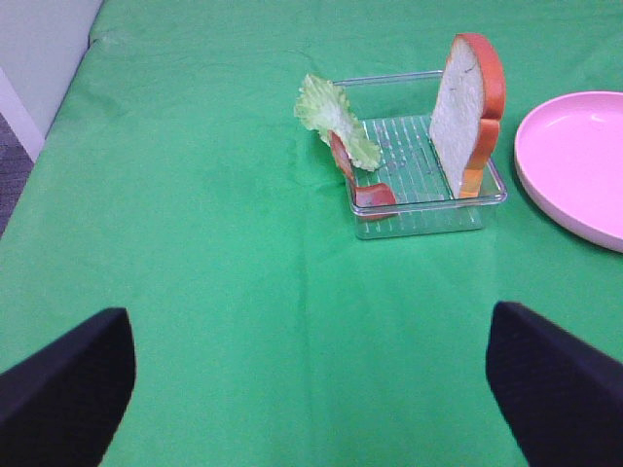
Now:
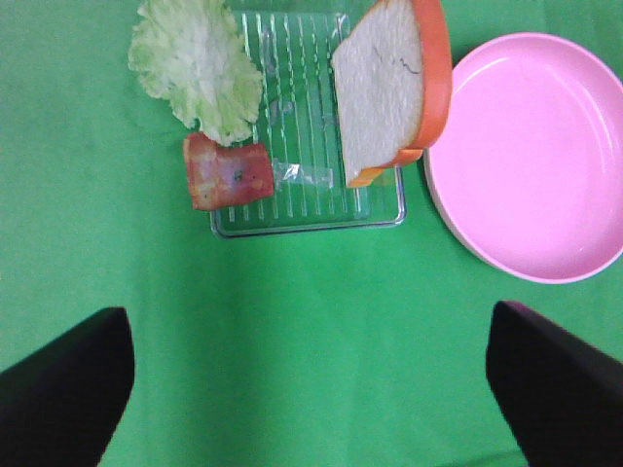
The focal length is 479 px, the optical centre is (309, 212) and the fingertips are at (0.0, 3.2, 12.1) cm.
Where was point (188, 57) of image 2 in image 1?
[328, 116]
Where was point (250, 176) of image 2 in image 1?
[378, 201]
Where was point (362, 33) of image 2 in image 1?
[442, 91]
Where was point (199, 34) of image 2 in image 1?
[334, 109]
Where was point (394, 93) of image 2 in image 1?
[467, 94]
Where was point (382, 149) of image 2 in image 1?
[470, 138]
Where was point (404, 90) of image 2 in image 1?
[471, 84]
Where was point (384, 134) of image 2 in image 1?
[468, 126]
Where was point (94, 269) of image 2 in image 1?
[269, 264]
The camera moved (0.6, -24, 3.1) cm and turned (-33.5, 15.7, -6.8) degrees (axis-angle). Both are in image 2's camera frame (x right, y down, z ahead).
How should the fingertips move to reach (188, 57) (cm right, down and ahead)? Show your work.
Match in image 1: (328, 116)
Lens distortion: small
With the camera's turn undone = (328, 116) rotated by (33.5, -15.7, 6.8) degrees = (210, -280)
Parallax in y = -280 − 57 = -337 px
Pixels from centre = -280 − 212 = -492 px
Depth = (focal length × move down − pixels from centre × move ahead) ÷ parallax = (479 × (-24) − (-492) × 3.1) ÷ (-337) = (-11496 − (-1525.2)) ÷ (-337) = -9970.8 ÷ (-337) = 29.6 cm
Right of the camera = (x − centre x) × depth ÷ focal length = (188 − 309) × 29.6 ÷ 479 = -7.5 cm
Down from the camera = (y − centre y) × depth ÷ focal length = (57 − 212) × 29.6 ÷ 479 = -9.6 cm
From the fingertips = (right, down, depth) − fingertips = (-7.5, -9.6, 29.6) − (0.0, 3.2, 12.1) = (-7.5, -12.8, 17.5) cm
Between the fingers? no
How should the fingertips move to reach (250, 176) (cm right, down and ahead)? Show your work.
Match in image 1: (378, 201)
Lens distortion: small
With the camera's turn undone = (378, 201) rotated by (33.5, -15.7, 6.8) degrees = (263, -120)
Parallax in y = -120 − 176 = -296 px
Pixels from centre = -120 − 212 = -332 px
Depth = (focal length × move down − pixels from centre × move ahead) ÷ parallax = (479 × (-24) − (-332) × 3.1) ÷ (-296) = (-11496 − (-1029.2)) ÷ (-296) = -10466.8 ÷ (-296) = 35.4 cm
Right of the camera = (x − centre x) × depth ÷ focal length = (250 − 309) × 35.4 ÷ 479 = -4.4 cm
Down from the camera = (y − centre y) × depth ÷ focal length = (176 − 212) × 35.4 ÷ 479 = -2.7 cm
From the fingertips = (right, down, depth) − fingertips = (-4.4, -2.7, 35.4) − (0.0, 3.2, 12.1) = (-4.4, -5.9, 23.3) cm
Between the fingers? no
